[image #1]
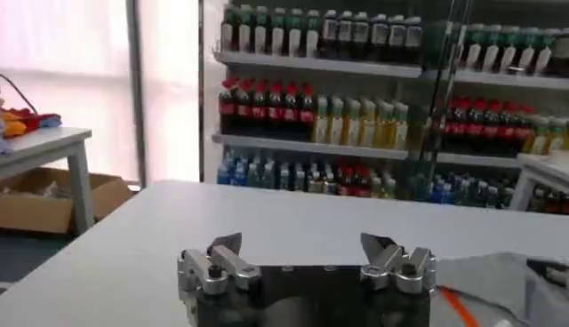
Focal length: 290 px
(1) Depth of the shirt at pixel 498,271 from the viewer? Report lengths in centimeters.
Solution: 39 cm.
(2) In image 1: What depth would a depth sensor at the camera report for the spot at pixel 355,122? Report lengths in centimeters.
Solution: 131 cm.
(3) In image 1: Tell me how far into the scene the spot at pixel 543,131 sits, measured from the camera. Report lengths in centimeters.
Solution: 131 cm.
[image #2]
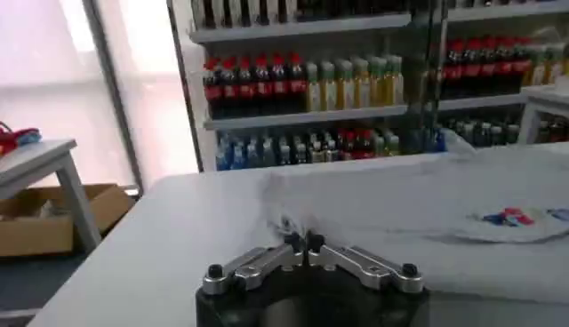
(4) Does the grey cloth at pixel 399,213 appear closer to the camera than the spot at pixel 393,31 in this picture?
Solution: Yep.
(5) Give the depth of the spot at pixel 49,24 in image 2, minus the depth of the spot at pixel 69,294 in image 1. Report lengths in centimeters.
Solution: 136 cm.
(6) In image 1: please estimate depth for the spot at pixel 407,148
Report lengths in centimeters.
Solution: 134 cm.
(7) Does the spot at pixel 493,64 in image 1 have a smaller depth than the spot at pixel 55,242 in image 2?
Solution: Yep.
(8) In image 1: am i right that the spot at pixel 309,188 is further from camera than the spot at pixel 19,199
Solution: Nope.
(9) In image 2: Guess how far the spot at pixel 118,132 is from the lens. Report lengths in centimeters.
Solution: 190 cm.
